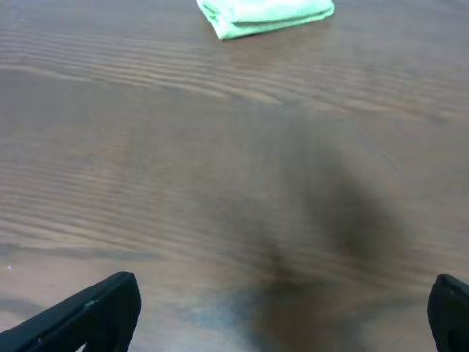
claw tip to the cloth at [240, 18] distance ... 359 mm
